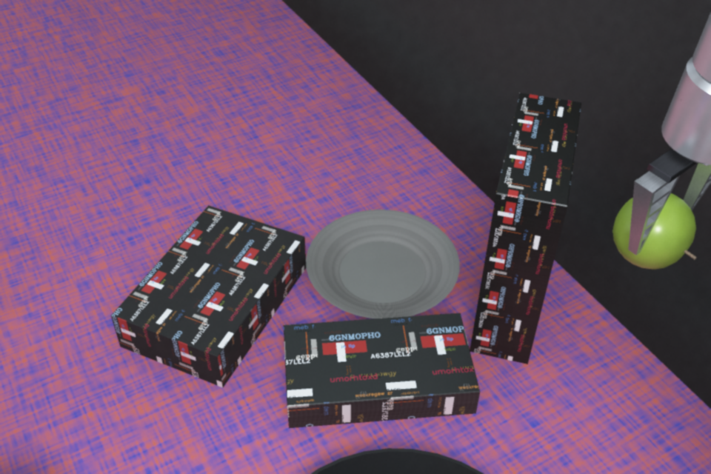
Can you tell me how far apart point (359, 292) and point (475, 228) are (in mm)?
173

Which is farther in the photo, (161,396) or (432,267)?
(432,267)

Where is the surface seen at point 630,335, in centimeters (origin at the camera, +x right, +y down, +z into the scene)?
(28.5, 10.2, 84.6)

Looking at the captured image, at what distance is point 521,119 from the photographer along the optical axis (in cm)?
75.9

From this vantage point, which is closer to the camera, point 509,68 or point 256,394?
point 256,394

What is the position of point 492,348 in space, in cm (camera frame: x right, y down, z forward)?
(13.7, 11.1, 81.6)

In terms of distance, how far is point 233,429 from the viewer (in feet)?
2.495

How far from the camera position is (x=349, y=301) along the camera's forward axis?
86.1cm

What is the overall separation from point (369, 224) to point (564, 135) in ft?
0.913

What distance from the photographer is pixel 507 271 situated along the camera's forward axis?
739mm

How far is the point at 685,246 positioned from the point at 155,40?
2.929ft

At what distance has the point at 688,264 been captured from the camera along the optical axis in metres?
0.905

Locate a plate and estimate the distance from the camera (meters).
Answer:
(382, 264), 0.913 meters

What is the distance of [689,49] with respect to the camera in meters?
0.803

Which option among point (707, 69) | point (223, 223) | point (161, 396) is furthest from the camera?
point (223, 223)

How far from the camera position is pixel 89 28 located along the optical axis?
128.7 centimetres

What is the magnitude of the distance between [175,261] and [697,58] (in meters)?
0.533

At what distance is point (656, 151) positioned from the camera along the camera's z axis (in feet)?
2.917
